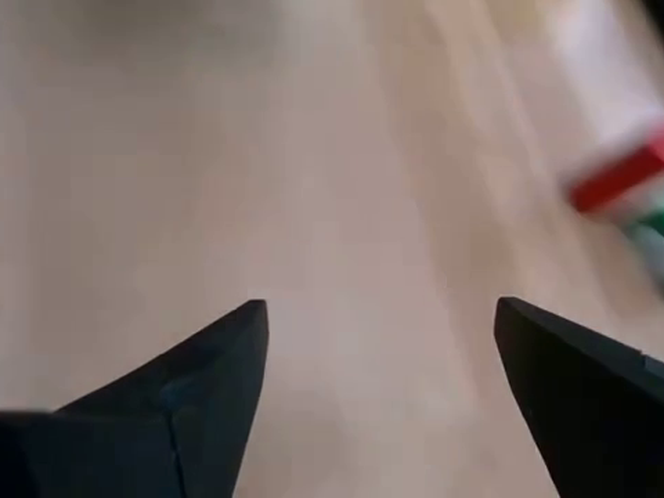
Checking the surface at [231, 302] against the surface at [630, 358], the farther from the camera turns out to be the surface at [231, 302].
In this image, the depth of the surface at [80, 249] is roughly 20.2 centimetres.
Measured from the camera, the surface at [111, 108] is 22.8 centimetres away.
